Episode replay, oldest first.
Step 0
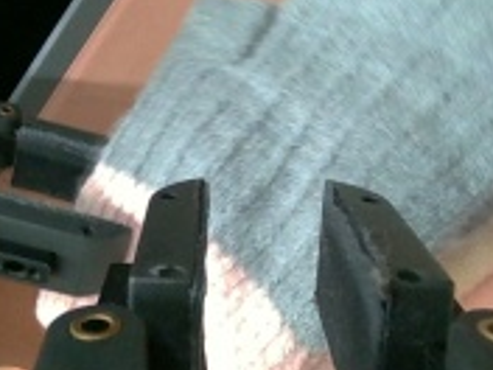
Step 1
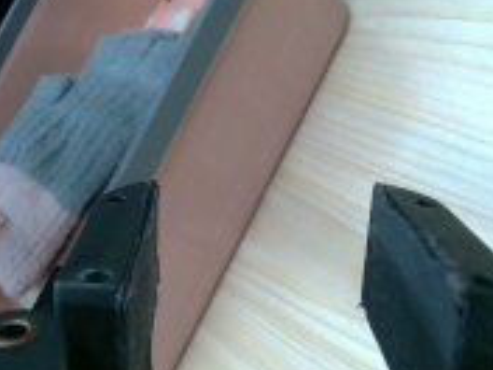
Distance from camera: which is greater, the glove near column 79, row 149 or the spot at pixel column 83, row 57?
the spot at pixel column 83, row 57
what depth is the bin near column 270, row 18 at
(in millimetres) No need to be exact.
269 millimetres
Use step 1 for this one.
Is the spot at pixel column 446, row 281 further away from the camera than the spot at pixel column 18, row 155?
no
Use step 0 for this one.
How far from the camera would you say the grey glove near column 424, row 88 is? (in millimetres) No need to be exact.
158 millimetres
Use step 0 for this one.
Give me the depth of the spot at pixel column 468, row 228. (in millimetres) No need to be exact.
142 millimetres
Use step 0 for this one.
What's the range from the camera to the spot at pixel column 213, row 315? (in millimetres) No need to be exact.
150 millimetres
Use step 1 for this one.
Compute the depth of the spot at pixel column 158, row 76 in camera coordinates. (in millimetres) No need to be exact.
306 millimetres
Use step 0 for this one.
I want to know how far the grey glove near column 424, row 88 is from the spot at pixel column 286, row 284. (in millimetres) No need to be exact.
61 millimetres
